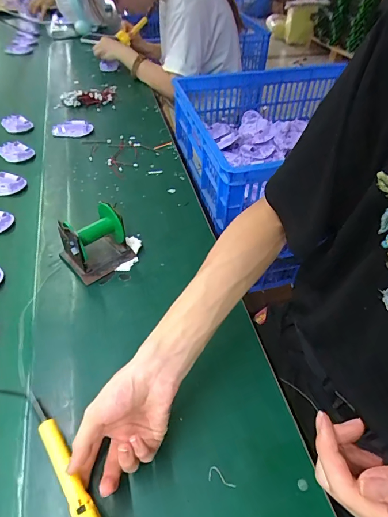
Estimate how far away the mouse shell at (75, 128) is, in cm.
83.4
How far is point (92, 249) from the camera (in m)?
0.52
